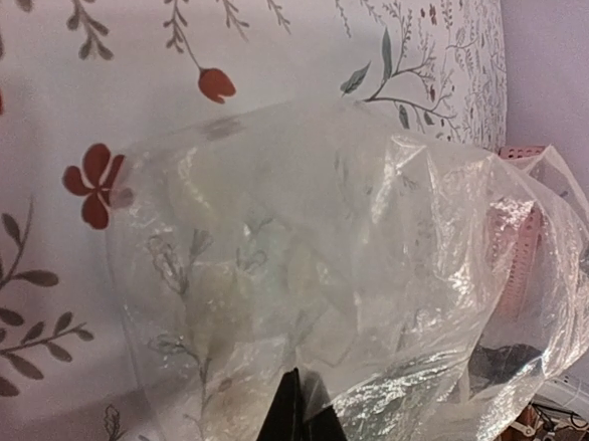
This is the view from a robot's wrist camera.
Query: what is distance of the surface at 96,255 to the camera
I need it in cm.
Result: 6.7cm.
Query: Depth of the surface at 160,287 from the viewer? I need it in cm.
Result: 8.1cm.
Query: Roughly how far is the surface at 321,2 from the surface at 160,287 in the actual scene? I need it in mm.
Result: 110mm.
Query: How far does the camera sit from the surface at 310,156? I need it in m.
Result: 0.114m.
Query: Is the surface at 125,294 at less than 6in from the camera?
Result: Yes.
